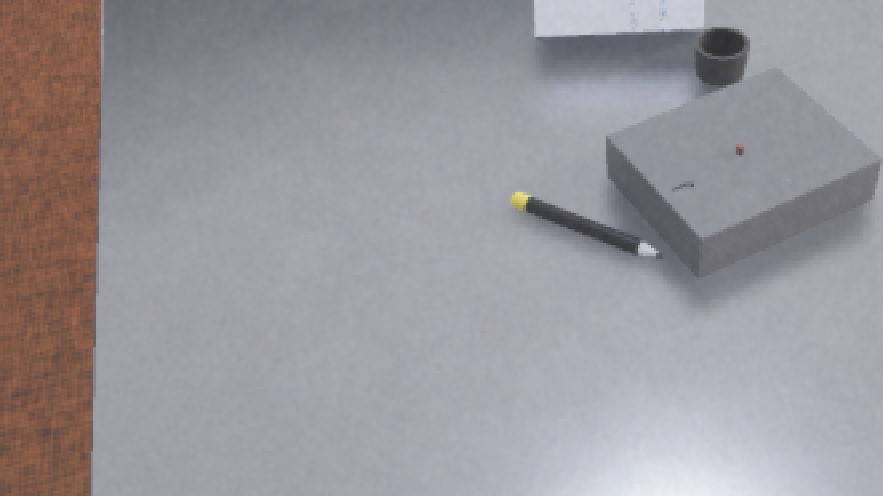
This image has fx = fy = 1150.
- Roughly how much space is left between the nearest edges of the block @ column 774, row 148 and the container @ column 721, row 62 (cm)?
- approximately 3 centimetres
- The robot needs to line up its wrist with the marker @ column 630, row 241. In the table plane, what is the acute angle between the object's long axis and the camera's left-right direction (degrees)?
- approximately 35°
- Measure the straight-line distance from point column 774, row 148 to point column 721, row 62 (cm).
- approximately 12 centimetres
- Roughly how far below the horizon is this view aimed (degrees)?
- approximately 45°
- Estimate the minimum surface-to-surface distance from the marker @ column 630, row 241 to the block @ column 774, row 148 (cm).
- approximately 1 centimetre
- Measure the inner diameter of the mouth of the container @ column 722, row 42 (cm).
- approximately 3 centimetres
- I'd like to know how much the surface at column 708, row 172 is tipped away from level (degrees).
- approximately 0°
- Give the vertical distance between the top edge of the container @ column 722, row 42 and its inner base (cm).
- approximately 2 centimetres
